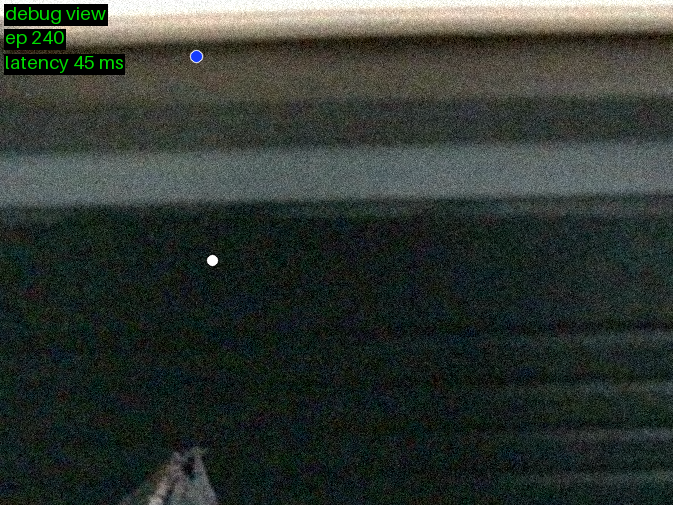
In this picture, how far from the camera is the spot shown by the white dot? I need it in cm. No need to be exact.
32cm.
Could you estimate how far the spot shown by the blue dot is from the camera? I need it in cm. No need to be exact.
34cm.
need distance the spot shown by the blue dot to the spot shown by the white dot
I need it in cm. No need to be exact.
7cm.
